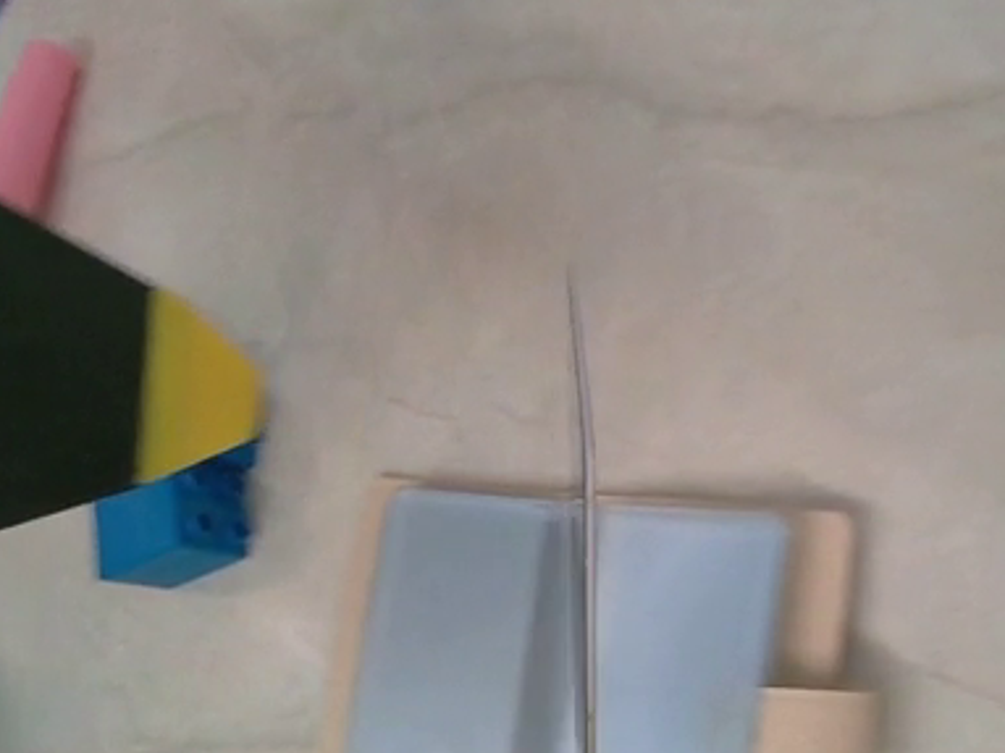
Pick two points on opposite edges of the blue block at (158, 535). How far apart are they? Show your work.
Real size: about 5.1 cm
Edge pixels: (98, 559), (245, 502)
Size in pixels = sqrt((245 - 98)^2 + (559 - 502)^2) = 158 px
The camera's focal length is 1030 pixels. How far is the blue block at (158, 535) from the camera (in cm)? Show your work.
Depth = focal length * real size / size in pixels = 1030 * 5.1 / 158 = 33.2 cm
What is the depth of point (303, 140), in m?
0.390
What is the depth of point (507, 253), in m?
0.335
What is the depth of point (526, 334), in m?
0.325
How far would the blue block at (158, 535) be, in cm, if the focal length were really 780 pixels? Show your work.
Depth = focal length * real size / size in pixels = 780 * 5.1 / 158 = 25.2 cm
